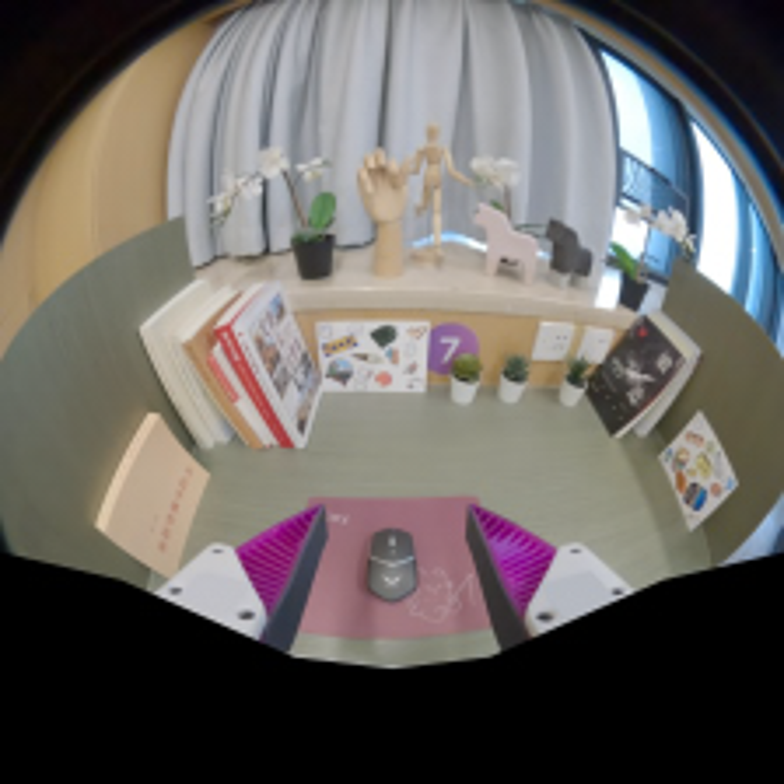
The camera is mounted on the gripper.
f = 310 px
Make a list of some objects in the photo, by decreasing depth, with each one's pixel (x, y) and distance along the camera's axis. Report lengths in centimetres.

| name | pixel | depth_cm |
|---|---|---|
| white sticker sheet | [351, 355] | 59.2 |
| small potted plant | [512, 376] | 58.5 |
| small potted plant | [467, 369] | 57.7 |
| small potted plant | [572, 386] | 57.0 |
| white horse figurine | [519, 250] | 53.3 |
| white orchid plant | [488, 169] | 49.3 |
| black book | [642, 362] | 49.2 |
| wooden mannequin figure | [432, 152] | 48.1 |
| wooden hand model | [383, 187] | 45.2 |
| beige book | [197, 341] | 37.1 |
| red book | [225, 327] | 36.1 |
| white orchid plant | [271, 162] | 36.0 |
| black computer mouse | [393, 558] | 33.4 |
| maroon mouse pad | [449, 600] | 32.0 |

